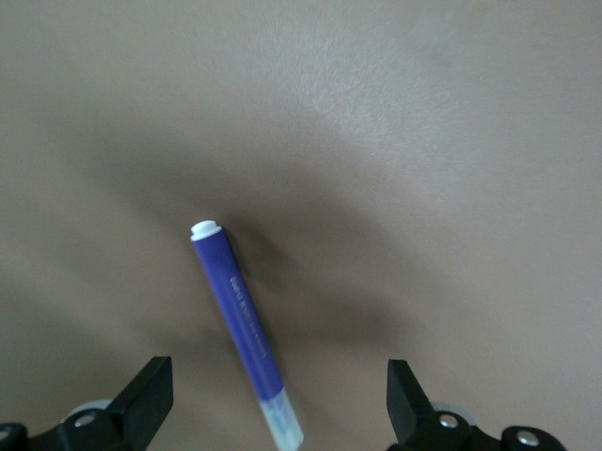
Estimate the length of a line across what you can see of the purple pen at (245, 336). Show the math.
True span ≈ 1.5 cm
Edges: (234, 341), (262, 330)
Span in pixels = √((262 − 234)² + (341 − 330)²) = 30 px
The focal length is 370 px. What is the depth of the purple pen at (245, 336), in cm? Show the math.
Distance from the camera = focal length × true span ÷ span in pixels = 370 × 1.5 ÷ 30 = 18.5 cm
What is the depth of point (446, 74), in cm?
15.8
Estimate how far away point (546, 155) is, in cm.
16.4
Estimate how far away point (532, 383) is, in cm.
19.2
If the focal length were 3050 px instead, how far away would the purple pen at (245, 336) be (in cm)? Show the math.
Distance from the camera = focal length × true span ÷ span in pixels = 3050 × 1.5 ÷ 30 = 152.5 cm
